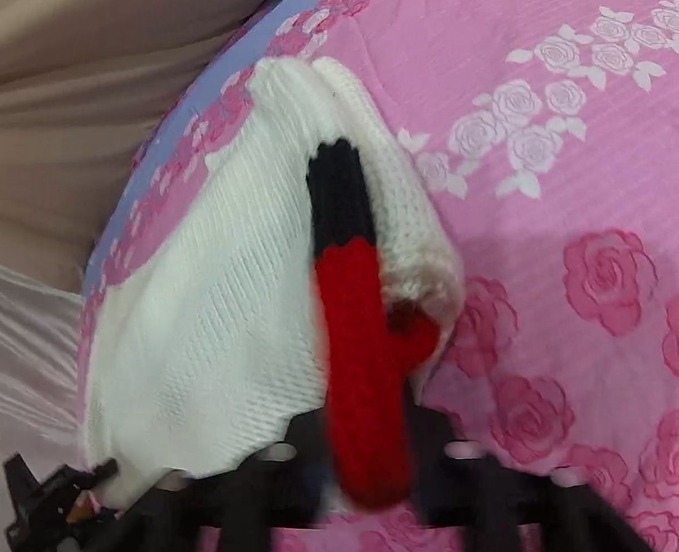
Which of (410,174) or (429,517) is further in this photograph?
(410,174)

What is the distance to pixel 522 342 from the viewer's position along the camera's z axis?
11.1 cm

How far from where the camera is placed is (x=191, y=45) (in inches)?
18.48

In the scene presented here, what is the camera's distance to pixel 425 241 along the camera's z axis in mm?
119

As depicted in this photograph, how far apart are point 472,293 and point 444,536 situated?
0.101 metres

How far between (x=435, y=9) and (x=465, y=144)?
0.130 m

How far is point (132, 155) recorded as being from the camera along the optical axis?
63.8 cm

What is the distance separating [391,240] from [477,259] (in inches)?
1.49

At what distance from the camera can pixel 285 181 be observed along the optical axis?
193 millimetres

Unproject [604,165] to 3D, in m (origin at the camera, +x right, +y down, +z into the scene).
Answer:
(0.103, -0.046, 0.102)

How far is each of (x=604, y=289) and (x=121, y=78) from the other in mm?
729

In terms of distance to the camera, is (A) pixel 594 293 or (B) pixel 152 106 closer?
(A) pixel 594 293

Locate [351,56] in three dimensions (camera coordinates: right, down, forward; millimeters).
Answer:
(6, -163, 220)

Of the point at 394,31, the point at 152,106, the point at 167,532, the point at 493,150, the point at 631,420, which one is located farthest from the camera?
the point at 152,106

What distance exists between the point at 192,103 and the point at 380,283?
0.485 meters

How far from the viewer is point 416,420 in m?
0.090

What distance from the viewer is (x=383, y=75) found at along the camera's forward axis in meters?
0.192

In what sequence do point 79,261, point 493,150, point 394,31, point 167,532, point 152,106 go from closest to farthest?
point 167,532
point 493,150
point 394,31
point 152,106
point 79,261

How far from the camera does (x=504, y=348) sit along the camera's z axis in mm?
115

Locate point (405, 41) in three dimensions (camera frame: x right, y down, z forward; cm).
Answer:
(4.0, -15.8, 18.9)

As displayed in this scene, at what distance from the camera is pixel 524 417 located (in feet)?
0.337

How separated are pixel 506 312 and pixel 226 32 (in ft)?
2.043

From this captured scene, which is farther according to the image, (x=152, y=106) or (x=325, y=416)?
(x=152, y=106)
